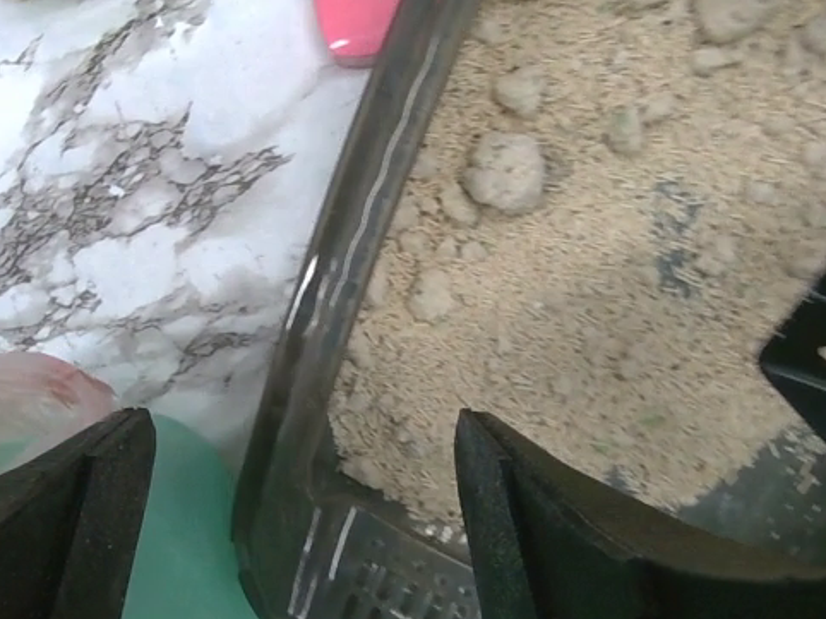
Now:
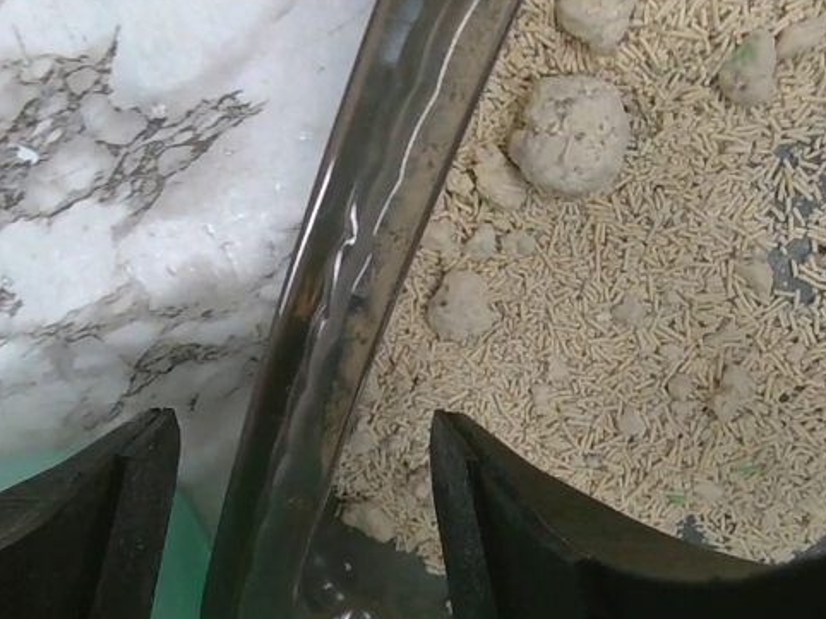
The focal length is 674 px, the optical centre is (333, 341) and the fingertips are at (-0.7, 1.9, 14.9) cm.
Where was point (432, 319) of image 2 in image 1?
[411, 305]
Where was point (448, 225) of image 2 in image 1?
[422, 236]
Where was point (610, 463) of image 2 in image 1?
[548, 419]
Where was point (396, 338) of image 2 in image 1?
[384, 320]
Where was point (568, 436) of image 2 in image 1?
[514, 398]
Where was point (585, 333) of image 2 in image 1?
[524, 318]
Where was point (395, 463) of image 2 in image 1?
[383, 420]
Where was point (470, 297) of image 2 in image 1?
[438, 289]
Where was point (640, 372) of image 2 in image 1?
[566, 347]
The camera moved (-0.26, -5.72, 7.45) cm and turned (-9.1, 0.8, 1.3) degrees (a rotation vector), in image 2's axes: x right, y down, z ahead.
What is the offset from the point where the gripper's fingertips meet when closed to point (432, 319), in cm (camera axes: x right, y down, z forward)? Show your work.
Same point in image 1: (411, 305)
Lens distortion: small
Corrected for the turn = (411, 305) rotated by (9.1, -0.8, -1.3) degrees = (401, 194)
Shift in y = 194 - 319 = -125 px
Pixels from centre = 194 - 341 = -147 px
Depth = (focal length × move down - pixels from centre × move ahead) / shift = (674 × (-5.72) - (-147) × 7.45) / (-125) = (-3855.28 - (-1095.15)) / (-125) = -2760.13 / (-125) = 22.1 cm
Right of the camera = (x - centre x) × depth / focal length = (432 - 333) × 22.1 / 674 = 3.2 cm
Down from the camera = (y - centre y) × depth / focal length = (319 - 341) × 22.1 / 674 = -0.7 cm
Offset = (right, down, depth) - fingertips = (3.2, -0.7, 22.1) - (-0.7, 1.9, 14.9) = (3.9, -2.6, 7.2) cm
Would closing now pinch that exact spot? no
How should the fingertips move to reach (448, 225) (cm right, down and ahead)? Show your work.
Same point in image 1: (422, 236)
Lens distortion: small
Corrected for the turn = (422, 236) rotated by (9.1, -0.8, -1.3) degrees = (412, 121)
Shift in y = 121 - 225 = -104 px
Pixels from centre = 121 - 341 = -220 px
Depth = (focal length × move down - pixels from centre × move ahead) / shift = (674 × (-5.72) - (-220) × 7.45) / (-104) = (-3855.28 - (-1639)) / (-104) = -2216.28 / (-104) = 21.3 cm
Right of the camera = (x - centre x) × depth / focal length = (448 - 333) × 21.3 / 674 = 3.6 cm
Down from the camera = (y - centre y) × depth / focal length = (225 - 341) × 21.3 / 674 = -3.7 cm
Offset = (right, down, depth) - fingertips = (3.6, -3.7, 21.3) - (-0.7, 1.9, 14.9) = (4.3, -5.6, 6.4) cm
Would closing now pinch that exact spot? no
